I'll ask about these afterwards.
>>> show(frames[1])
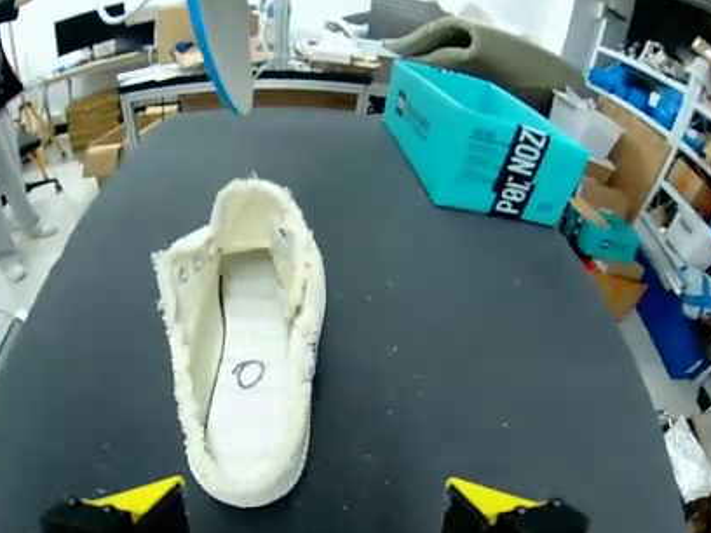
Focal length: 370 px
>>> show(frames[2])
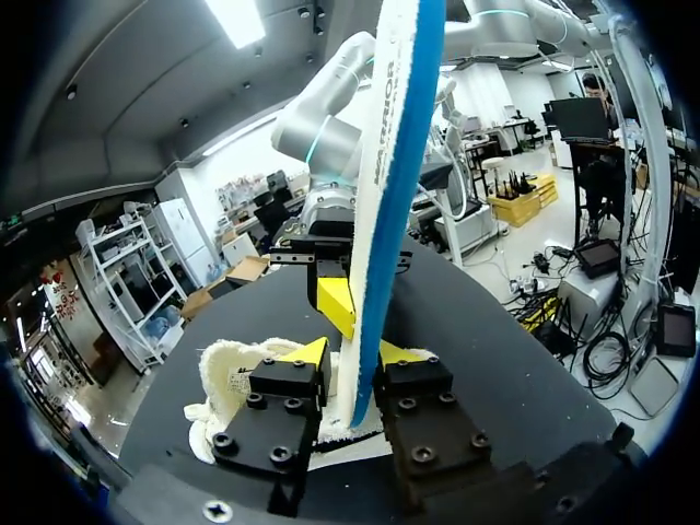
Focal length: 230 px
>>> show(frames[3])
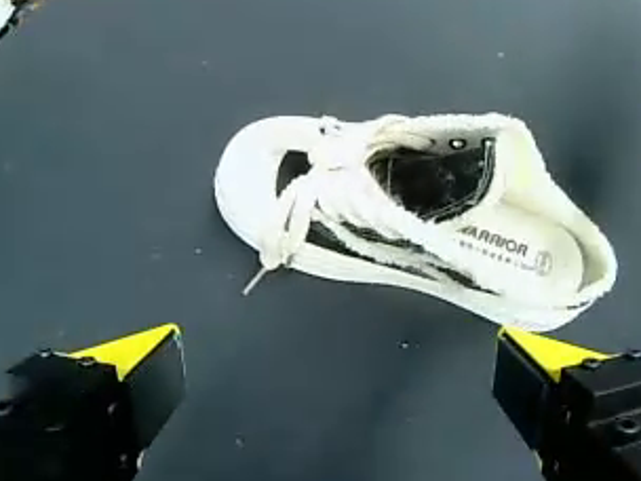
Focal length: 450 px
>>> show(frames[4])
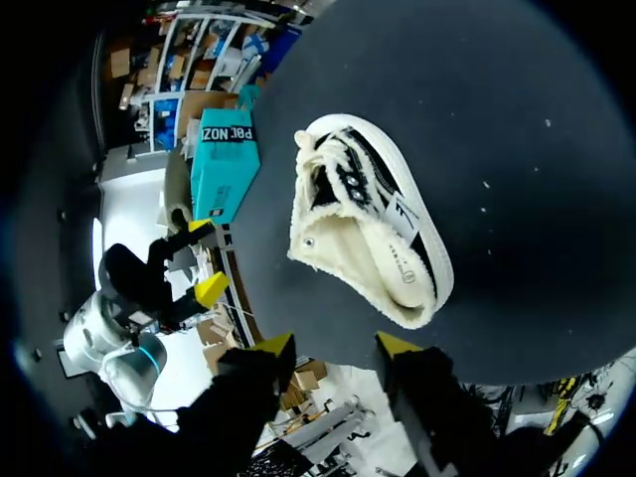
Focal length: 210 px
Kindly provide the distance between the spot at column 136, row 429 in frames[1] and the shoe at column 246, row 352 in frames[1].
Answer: roughly 10.1cm
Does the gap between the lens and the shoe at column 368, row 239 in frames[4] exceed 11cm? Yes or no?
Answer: yes
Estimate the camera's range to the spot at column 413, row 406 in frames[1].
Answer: roughly 26.1cm
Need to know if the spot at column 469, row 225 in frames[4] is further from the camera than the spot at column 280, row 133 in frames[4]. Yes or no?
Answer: no
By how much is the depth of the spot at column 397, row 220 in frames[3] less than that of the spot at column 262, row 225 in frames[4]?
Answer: 28.2cm
